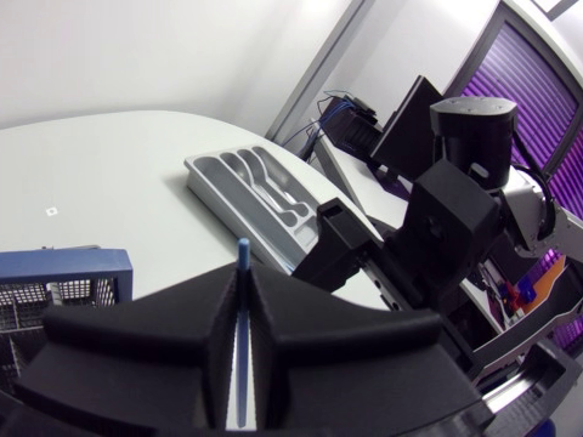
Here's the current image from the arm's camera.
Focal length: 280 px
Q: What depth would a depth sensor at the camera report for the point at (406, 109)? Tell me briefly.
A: I'd say 1055 mm.
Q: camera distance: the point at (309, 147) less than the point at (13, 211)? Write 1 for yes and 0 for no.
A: 0
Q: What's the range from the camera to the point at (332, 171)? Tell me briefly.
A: 1258 mm.
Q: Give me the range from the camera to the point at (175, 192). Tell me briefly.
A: Its depth is about 499 mm.
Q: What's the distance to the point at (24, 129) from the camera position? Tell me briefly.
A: Close to 338 mm.
